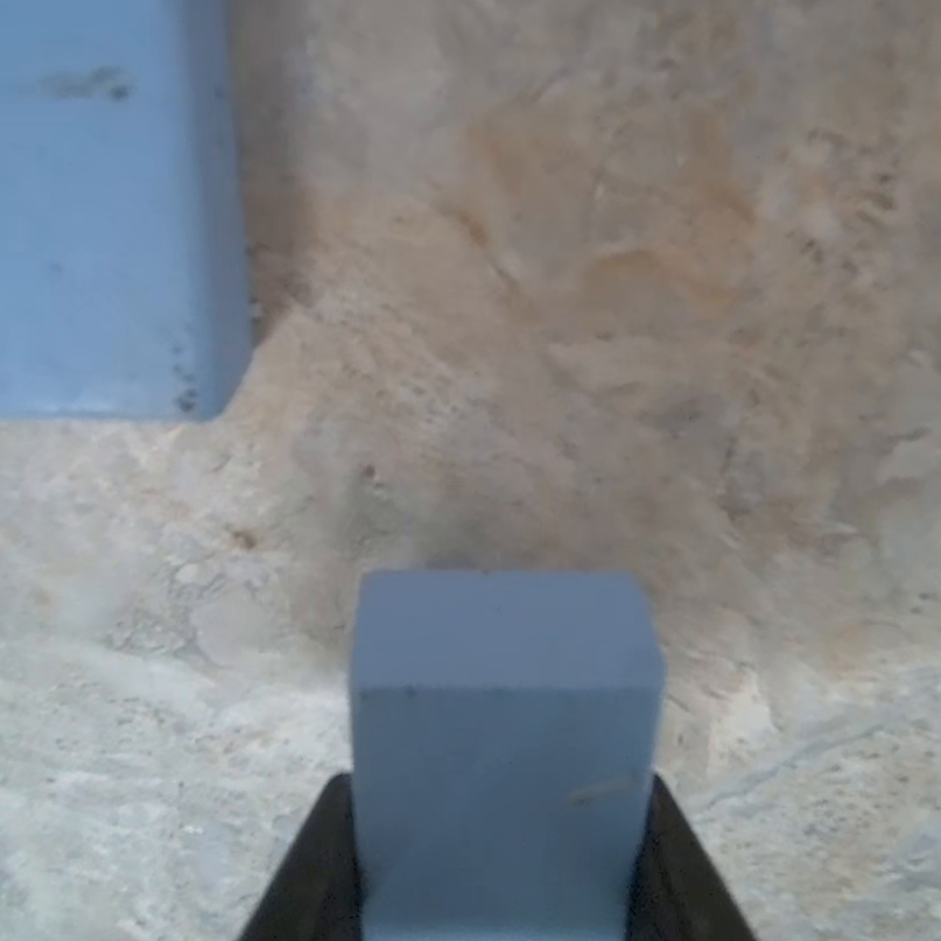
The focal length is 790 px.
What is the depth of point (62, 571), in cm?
9.9
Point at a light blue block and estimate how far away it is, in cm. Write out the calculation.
Location: (501, 669)
Edges: (353, 794), (648, 794)
Apparent size = 648 - 353 = 295 px
True size ~ 2.7 cm
Distance = focal length * true size / apparent size = 790 * 2.7 / 295 = 7.2 cm
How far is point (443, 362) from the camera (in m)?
0.090
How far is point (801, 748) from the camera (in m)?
0.115
